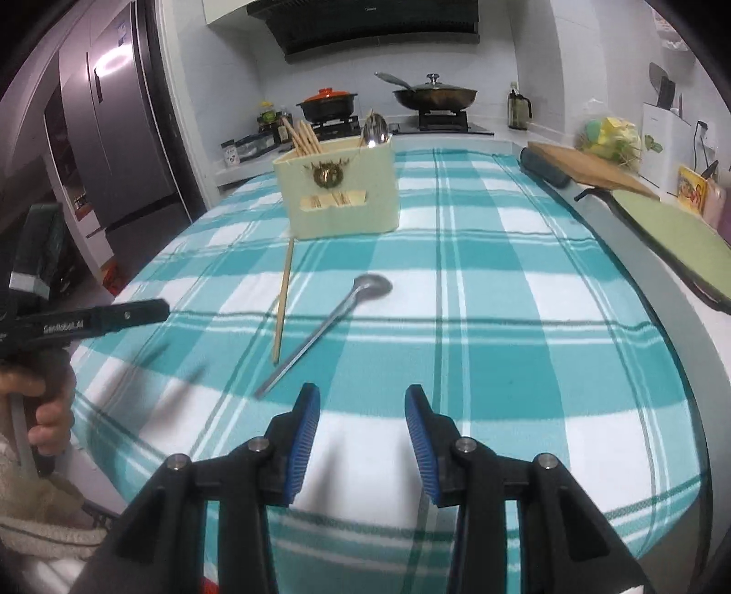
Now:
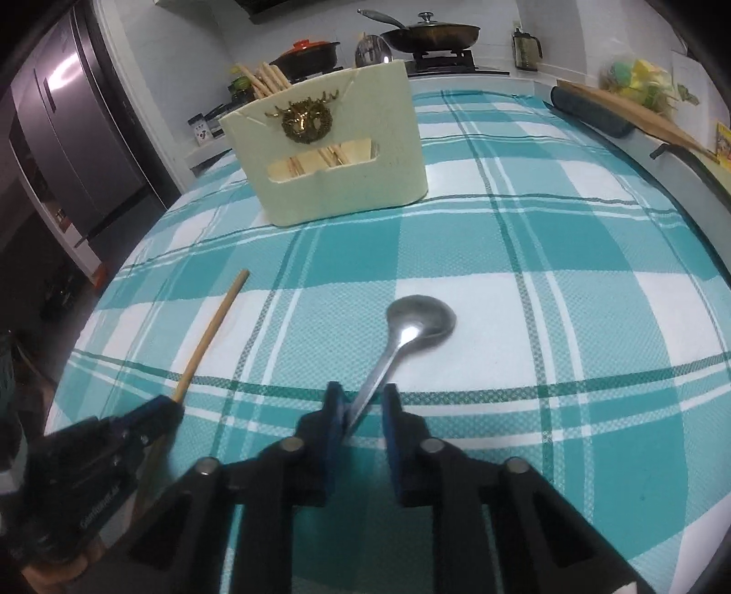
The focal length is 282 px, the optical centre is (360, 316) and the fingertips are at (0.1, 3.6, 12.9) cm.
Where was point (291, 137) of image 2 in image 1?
[317, 183]
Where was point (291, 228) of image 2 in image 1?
[308, 240]
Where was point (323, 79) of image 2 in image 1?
[340, 151]
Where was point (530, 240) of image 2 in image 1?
[453, 254]
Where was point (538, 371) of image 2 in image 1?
[437, 312]
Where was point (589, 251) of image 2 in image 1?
[493, 261]
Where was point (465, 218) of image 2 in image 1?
[416, 242]
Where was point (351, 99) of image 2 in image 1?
[356, 165]
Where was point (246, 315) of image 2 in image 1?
[277, 284]
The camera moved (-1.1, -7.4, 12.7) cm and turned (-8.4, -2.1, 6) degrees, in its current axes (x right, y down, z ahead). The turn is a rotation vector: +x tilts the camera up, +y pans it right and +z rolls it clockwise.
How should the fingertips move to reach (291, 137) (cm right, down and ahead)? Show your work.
Same point in image 1: (317, 183)
Lens distortion: too large to triangulate
Depth by eye: about 18.0 cm
Right of the camera: about -5.3 cm
Down from the camera: about -13.7 cm
Offset = (right, down, depth) - fingertips = (-5.3, -13.7, 18.0) - (0.1, 3.6, 12.9) = (-5.4, -17.3, 5.1) cm
Would closing now pinch that exact spot? no
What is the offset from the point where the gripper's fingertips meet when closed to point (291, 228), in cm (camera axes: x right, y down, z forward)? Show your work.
Same point in image 1: (308, 240)
Lens distortion: too large to triangulate
Depth by eye: about 25.4 cm
Right of the camera: about -6.6 cm
Down from the camera: about -8.4 cm
Offset = (right, down, depth) - fingertips = (-6.6, -8.4, 25.4) - (0.1, 3.6, 12.9) = (-6.7, -12.0, 12.5) cm
Would closing now pinch that exact spot? no
